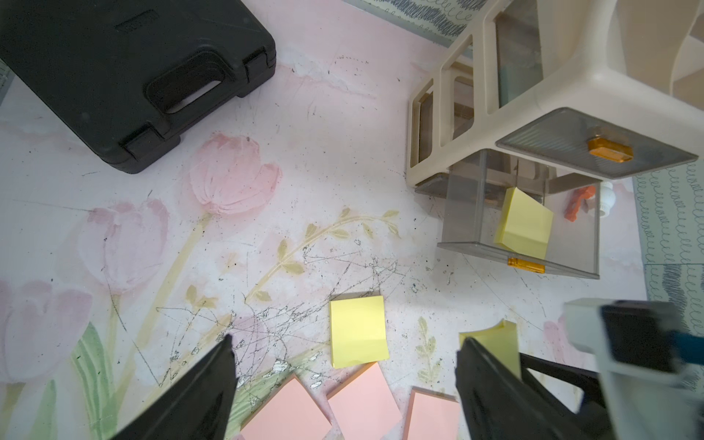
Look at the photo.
What translation, in inches, carries the fingertip point onto the yellow sticky note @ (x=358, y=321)? Express it along the camera axes: x forward, y left, z up.
[9.4, -0.6, -3.4]

